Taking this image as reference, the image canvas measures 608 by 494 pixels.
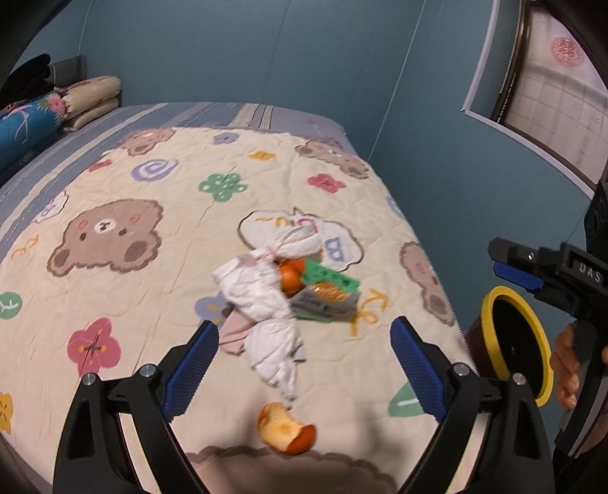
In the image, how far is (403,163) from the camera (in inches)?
46.34

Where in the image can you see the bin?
[513, 342]

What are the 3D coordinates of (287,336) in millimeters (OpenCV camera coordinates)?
(-16, 76, 220)

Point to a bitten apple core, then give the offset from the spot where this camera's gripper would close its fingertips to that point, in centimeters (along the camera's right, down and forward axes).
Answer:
(285,429), offset (-1.6, 11.5, 3.3)

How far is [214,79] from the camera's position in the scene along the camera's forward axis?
1.171 m

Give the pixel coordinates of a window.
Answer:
(551, 95)

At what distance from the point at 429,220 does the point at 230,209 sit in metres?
0.882

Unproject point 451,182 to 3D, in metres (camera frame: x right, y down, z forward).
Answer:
(0.607, -0.316, 0.790)

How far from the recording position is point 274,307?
0.770ft

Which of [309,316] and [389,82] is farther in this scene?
[389,82]

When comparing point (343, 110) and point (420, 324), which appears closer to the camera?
point (420, 324)

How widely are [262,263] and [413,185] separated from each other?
42.73 inches

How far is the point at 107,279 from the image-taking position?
0.234m

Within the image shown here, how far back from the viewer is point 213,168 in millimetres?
463

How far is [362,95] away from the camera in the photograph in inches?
51.32

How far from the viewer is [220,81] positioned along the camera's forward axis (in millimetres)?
1191

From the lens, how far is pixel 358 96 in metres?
1.309

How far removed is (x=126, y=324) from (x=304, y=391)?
0.212m

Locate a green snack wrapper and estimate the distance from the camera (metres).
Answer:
(332, 278), 0.279 metres

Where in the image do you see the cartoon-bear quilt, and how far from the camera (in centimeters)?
(114,182), 36.8 centimeters

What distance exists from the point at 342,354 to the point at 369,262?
0.537 feet

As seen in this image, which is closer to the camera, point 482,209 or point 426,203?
point 482,209
